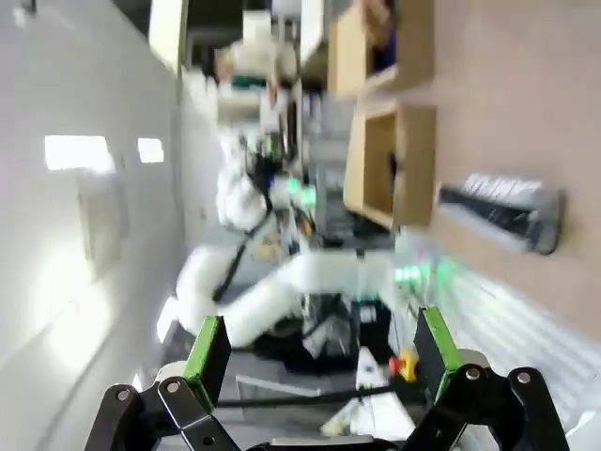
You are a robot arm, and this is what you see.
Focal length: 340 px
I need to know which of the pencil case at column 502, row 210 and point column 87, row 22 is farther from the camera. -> Point column 87, row 22.
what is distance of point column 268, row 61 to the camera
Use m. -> 2.427 m.
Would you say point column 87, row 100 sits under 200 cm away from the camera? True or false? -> False.
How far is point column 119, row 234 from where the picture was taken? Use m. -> 3.440 m.
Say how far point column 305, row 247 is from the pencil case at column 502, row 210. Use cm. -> 238.2 cm.
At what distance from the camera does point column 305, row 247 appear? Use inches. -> 107.1 in.
